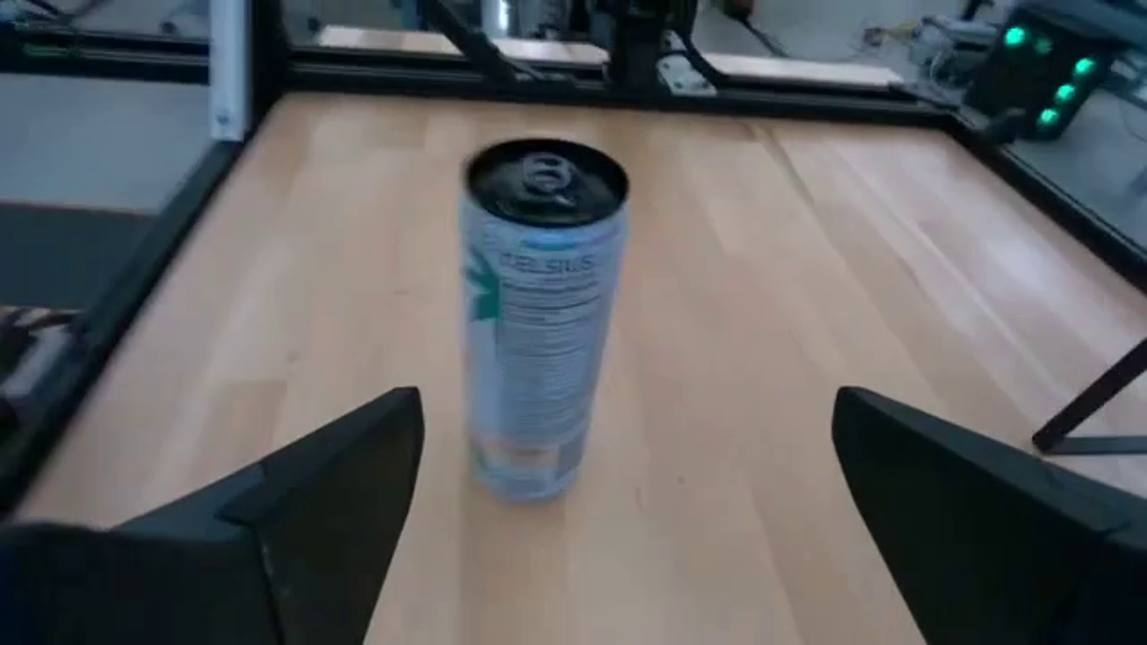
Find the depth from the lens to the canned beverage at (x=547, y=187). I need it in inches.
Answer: The depth is 7.1 inches.
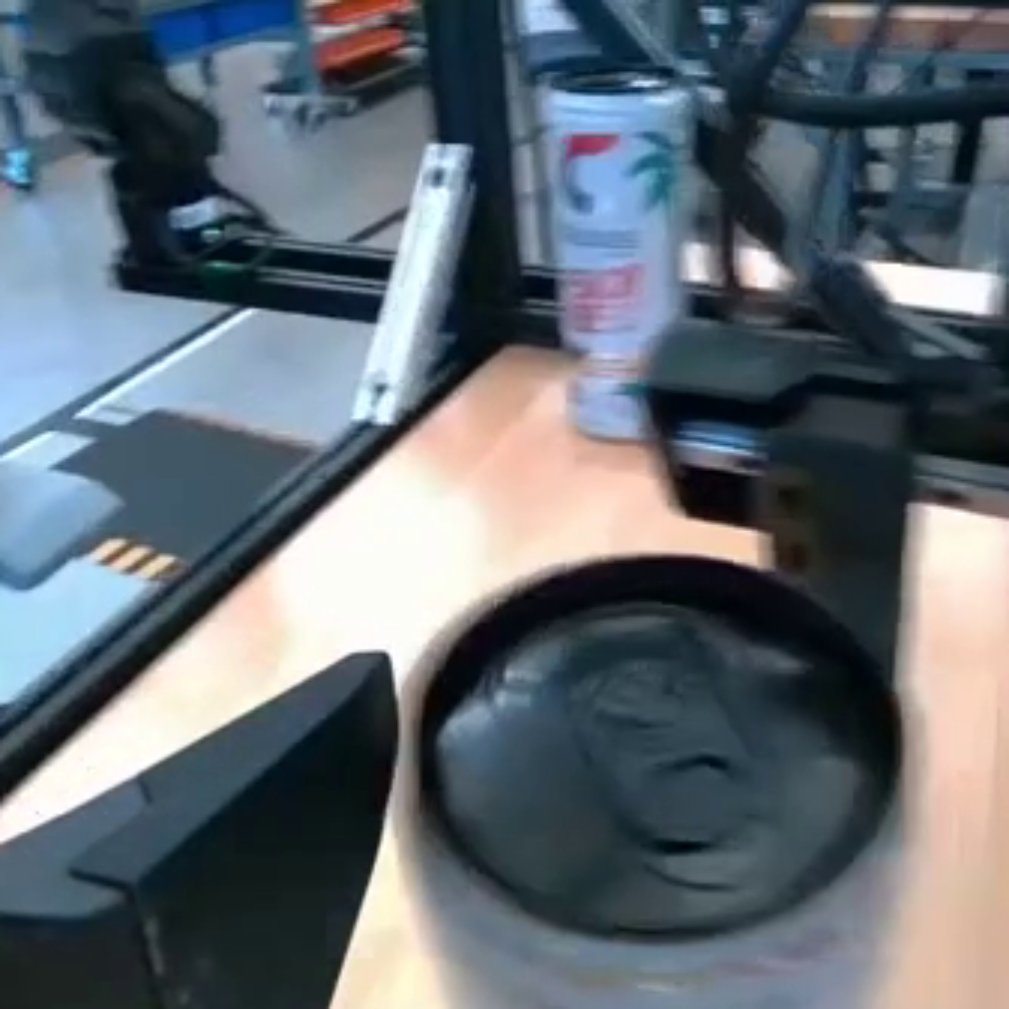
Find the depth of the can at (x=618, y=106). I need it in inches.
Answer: The depth is 14.6 inches.
